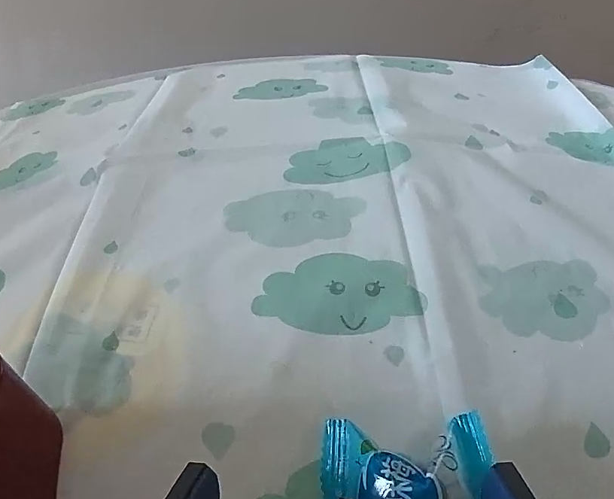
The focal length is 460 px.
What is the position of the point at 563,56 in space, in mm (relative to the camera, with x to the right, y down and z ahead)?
(598, -511, 950)

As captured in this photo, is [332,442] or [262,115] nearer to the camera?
[332,442]

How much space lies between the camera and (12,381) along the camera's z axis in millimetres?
123

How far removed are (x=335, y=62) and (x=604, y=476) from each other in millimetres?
366

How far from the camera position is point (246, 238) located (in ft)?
0.710

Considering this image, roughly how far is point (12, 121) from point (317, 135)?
11.87 inches

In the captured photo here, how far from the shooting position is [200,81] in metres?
0.372

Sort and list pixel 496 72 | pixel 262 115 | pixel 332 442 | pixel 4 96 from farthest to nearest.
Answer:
pixel 4 96 > pixel 496 72 > pixel 262 115 > pixel 332 442

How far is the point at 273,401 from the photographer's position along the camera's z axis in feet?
0.503

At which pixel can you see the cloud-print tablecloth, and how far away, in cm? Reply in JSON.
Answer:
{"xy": [325, 259], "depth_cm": 20.3}

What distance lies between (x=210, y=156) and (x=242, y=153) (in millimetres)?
19

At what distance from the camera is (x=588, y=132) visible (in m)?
0.296

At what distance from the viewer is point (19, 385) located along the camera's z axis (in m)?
0.127

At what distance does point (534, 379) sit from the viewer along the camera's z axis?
0.152m

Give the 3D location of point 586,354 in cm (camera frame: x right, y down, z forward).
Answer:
(11.2, 3.8, 15.8)

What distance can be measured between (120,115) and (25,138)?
93 millimetres

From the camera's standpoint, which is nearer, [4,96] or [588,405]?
[588,405]

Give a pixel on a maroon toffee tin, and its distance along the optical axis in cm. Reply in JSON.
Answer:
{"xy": [9, 440], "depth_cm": 11.3}

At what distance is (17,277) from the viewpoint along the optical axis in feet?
0.696
